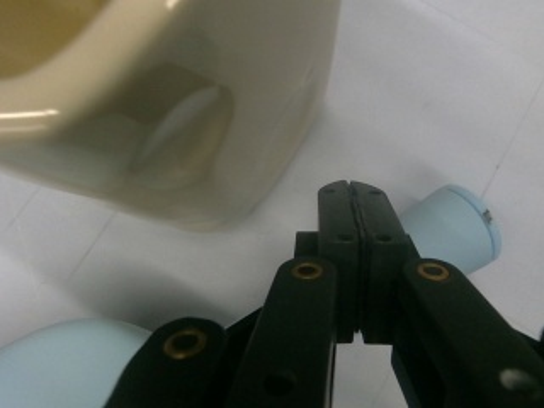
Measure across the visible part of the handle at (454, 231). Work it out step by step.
True span ≈ 2.9 cm
Edges: (431, 195), (478, 269)
Apparent span = sqrt((478 - 431)^2 + (269 - 195)^2) = 88 px
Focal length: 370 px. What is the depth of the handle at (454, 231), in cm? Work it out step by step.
Distance from the camera = focal length * true span / apparent span = 370 * 2.9 / 88 = 12.2 cm
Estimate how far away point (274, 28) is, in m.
0.065
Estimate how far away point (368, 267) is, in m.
0.081
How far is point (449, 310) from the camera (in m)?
0.062
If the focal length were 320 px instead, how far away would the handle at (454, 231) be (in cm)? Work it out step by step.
Distance from the camera = focal length * true span / apparent span = 320 * 2.9 / 88 = 10.5 cm
